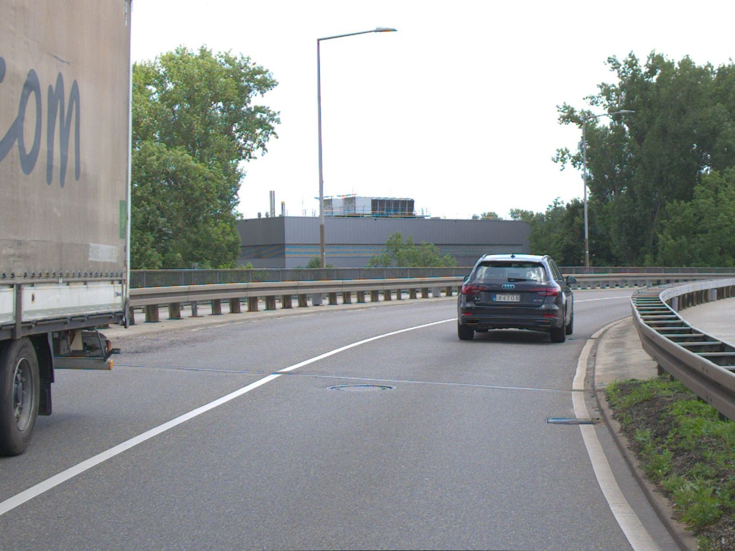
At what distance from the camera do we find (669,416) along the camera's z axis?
12759 mm

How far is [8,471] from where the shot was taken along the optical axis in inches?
412

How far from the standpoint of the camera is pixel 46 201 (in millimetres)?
11150

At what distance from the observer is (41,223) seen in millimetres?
11031

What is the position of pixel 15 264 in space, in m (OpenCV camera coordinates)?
(-2.31, -0.07, 10.39)

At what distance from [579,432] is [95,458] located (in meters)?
4.25

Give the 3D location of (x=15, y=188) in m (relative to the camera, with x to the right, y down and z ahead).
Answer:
(-2.33, -0.57, 10.45)

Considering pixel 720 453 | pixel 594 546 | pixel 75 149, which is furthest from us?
pixel 75 149

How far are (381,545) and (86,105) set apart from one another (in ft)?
17.1

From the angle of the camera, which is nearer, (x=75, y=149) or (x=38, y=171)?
(x=38, y=171)

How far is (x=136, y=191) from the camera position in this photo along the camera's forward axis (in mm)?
13871

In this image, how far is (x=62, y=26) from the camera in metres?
11.6

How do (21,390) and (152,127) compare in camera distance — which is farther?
(152,127)

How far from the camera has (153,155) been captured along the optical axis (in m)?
14.6

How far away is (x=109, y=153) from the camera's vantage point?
1294cm

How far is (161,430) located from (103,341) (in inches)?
37.5

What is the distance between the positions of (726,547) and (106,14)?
7.22 m

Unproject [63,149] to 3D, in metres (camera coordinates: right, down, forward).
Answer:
(-2.23, -0.92, 11.58)

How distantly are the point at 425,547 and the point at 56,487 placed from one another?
10.6 feet

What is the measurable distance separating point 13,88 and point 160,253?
181 inches

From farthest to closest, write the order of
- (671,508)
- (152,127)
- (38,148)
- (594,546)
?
(152,127)
(38,148)
(671,508)
(594,546)

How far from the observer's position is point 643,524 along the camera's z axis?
29.8ft
